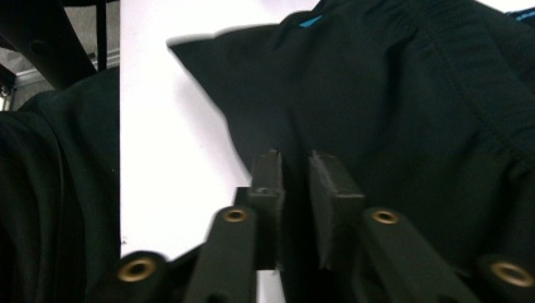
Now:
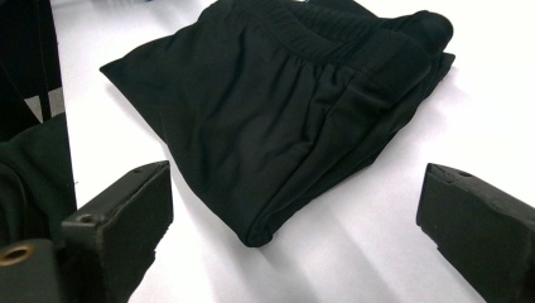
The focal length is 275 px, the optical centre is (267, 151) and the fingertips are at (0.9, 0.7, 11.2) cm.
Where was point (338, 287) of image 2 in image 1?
out of view
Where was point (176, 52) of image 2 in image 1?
[287, 56]
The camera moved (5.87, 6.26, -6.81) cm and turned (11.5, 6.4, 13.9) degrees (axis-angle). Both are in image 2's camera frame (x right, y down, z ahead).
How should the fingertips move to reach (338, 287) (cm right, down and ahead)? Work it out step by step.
In image 1: out of view, so can't triangulate
Depth: about 12.2 cm
Right of the camera = (x - centre x) * depth / focal length = (338 - 267) * 12.2 / 275 = 3.1 cm
Down from the camera = (y - centre y) * depth / focal length = (287 - 151) * 12.2 / 275 = 6.0 cm
Offset = (right, down, depth) - fingertips = (3.1, 6.0, 12.2) - (0.9, 0.7, 11.2) = (2.2, 5.3, 1.0) cm
Is that point where the fingertips would close? no
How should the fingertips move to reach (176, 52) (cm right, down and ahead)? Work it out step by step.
In image 1: (287, 56)
Lens distortion: small
Corrected for the turn = (287, 56) rotated by (-11.5, -6.4, -13.9) degrees = (240, 116)
Disparity in x = 240 - 176 = 64 px
Pixels from centre = 240 - 267 = -27 px
Depth = (focal length * move right - pixels from centre * move ahead) / disparity = (275 * 5.87 - (-27) * (-6.81)) / 64 = (1614.25 - 183.87) / 64 = 1430.38 / 64 = 22.3 cm
Right of the camera = (x - centre x) * depth / focal length = (176 - 267) * 22.3 / 275 = -7.4 cm
Down from the camera = (y - centre y) * depth / focal length = (52 - 151) * 22.3 / 275 = -8.0 cm
Offset = (right, down, depth) - fingertips = (-7.4, -8.0, 22.3) - (0.9, 0.7, 11.2) = (-8.3, -8.7, 11.1) cm
Is that point where the fingertips would close? no
